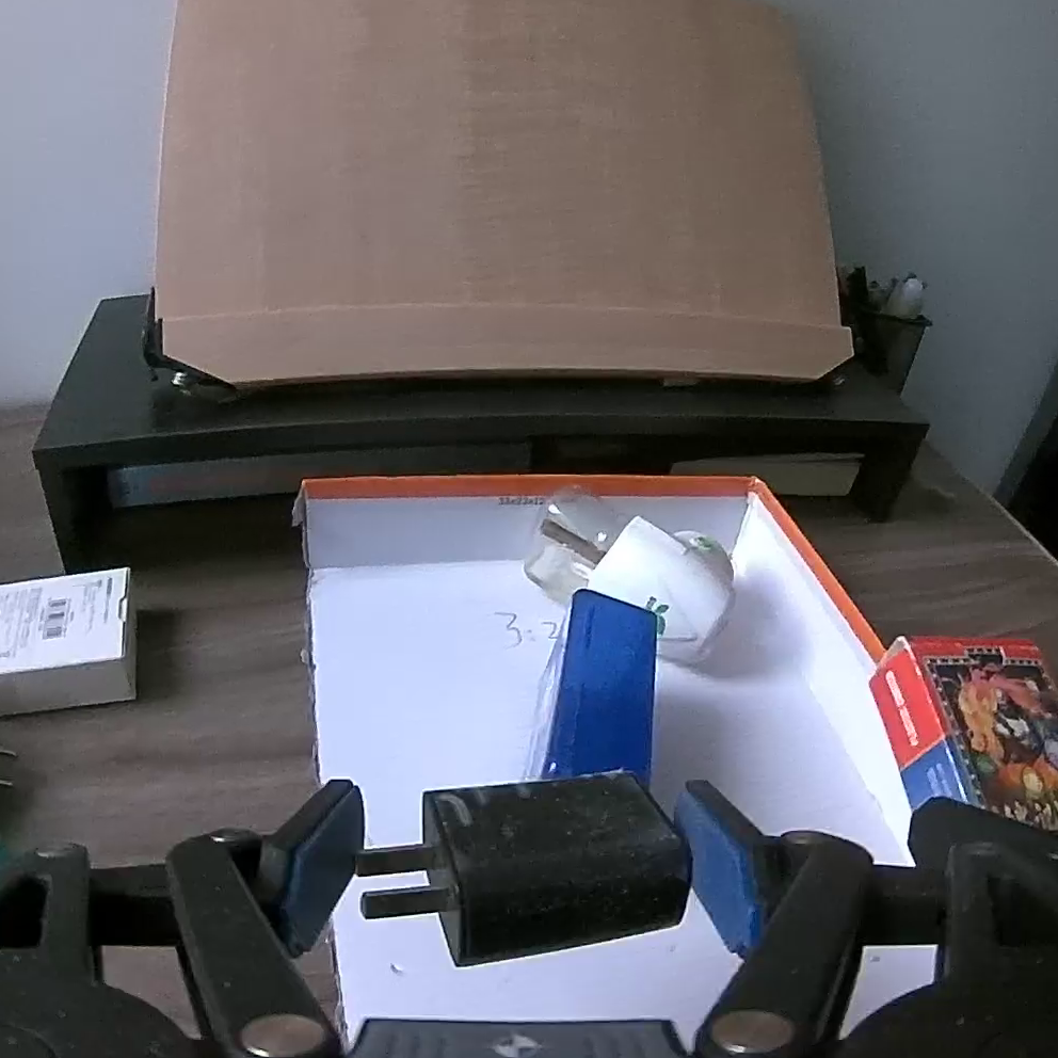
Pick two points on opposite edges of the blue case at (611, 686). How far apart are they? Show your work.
Physical size ~ 3.4 cm
Edge pixels: (556, 683), (655, 689)
Size in the image = sqrt((655 - 556)**2 + (689 - 683)**2) = 99 px
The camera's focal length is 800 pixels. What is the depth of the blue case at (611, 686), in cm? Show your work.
Distance = focal length * physical size / size in the image = 800 * 3.4 / 99 = 27.5 cm
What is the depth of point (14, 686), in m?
0.27
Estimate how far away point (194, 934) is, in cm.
7.6
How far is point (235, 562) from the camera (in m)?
0.37
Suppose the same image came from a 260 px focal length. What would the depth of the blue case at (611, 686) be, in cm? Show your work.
Distance = focal length * physical size / size in the image = 260 * 3.4 / 99 = 8.9 cm
